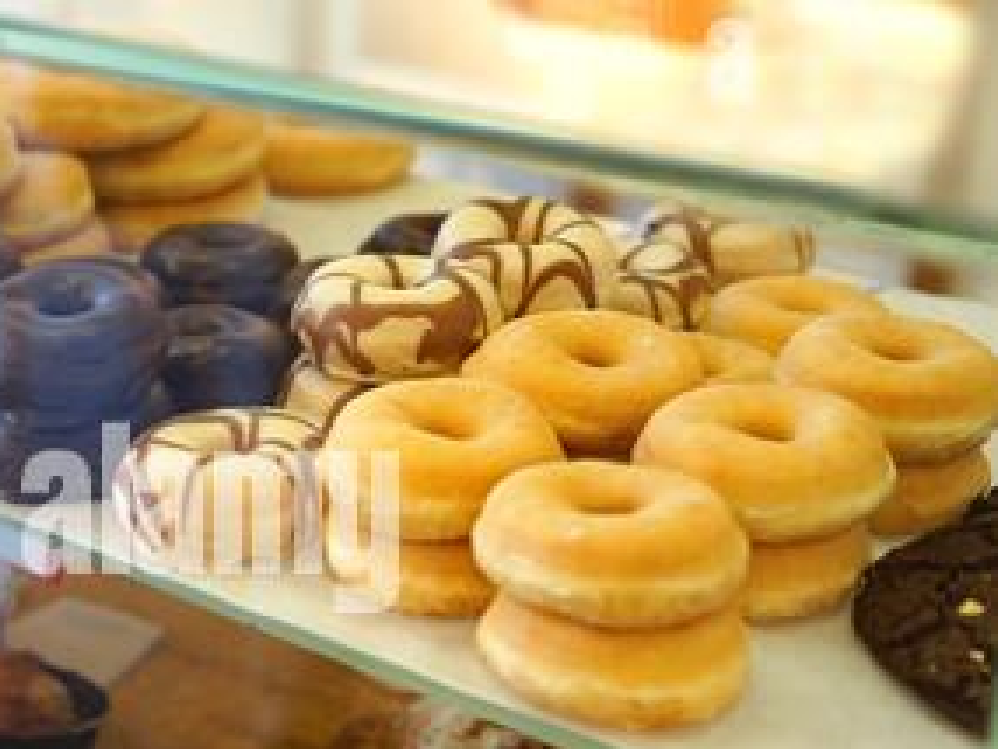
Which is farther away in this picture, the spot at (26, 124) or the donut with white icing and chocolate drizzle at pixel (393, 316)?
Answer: the spot at (26, 124)
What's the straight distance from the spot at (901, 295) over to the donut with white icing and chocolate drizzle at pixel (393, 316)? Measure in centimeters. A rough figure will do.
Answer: Close to 20 centimeters.
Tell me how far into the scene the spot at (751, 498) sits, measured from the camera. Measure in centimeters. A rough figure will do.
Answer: It's 91 centimeters away.
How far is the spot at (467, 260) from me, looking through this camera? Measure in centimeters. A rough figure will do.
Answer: Estimated at 100 centimeters.
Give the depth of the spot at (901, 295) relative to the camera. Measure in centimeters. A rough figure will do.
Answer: About 105 centimeters from the camera.
